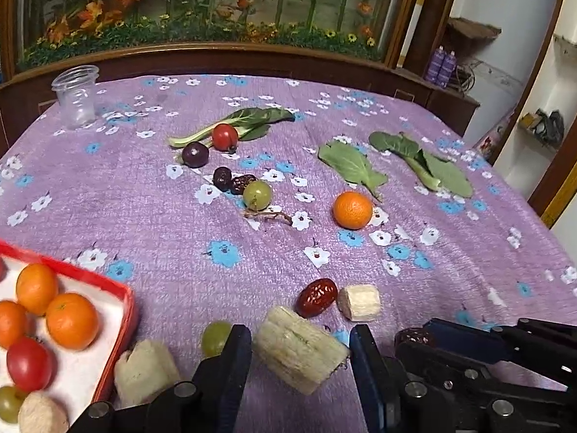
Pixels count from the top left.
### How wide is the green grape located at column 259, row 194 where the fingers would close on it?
Approx. 2.7 cm.

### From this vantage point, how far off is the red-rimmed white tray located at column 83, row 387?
Approx. 12.9 cm.

